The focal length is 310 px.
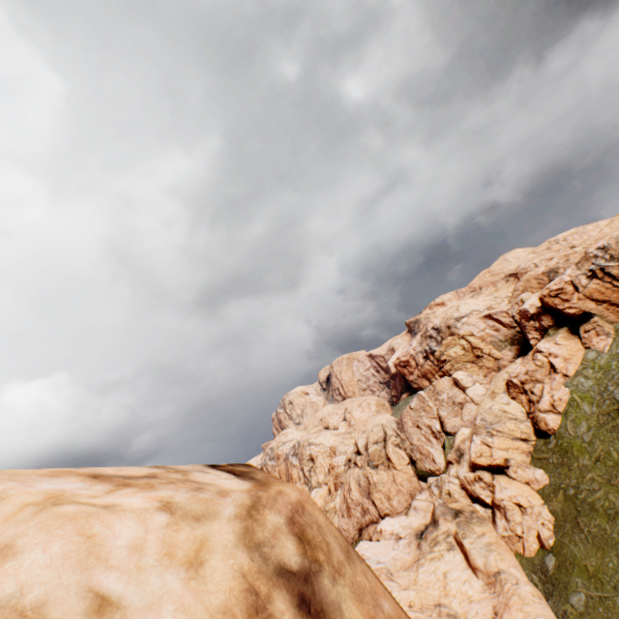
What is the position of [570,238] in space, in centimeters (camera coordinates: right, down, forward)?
(6595, -1799, 7831)

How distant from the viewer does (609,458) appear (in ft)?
66.9

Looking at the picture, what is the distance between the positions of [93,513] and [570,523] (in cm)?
2921

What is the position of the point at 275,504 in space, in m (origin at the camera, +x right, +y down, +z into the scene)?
(-0.20, 1.11, 1.76)

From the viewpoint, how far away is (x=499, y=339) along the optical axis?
1521 inches

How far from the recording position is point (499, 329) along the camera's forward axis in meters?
38.8

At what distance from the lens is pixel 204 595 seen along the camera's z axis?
1118mm

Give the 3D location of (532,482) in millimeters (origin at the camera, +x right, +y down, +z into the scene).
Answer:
(17625, 13649, 24469)

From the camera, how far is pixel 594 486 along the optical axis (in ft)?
66.6

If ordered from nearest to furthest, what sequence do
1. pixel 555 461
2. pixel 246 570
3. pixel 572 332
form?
pixel 246 570 < pixel 555 461 < pixel 572 332

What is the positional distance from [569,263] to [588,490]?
929 inches

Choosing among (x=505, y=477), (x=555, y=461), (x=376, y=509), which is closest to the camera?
(x=555, y=461)

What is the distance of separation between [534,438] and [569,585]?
1096 centimetres

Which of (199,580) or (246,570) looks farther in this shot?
(246,570)

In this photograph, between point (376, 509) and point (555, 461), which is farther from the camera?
point (376, 509)

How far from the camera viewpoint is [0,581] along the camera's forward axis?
3.05ft

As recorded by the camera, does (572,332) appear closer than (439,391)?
Yes

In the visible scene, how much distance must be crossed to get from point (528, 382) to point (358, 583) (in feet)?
116

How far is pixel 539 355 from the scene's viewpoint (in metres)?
30.0

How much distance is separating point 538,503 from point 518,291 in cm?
2392

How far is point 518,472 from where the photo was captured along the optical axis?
25547mm

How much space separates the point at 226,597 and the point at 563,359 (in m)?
35.8

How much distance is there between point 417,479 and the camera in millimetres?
33562
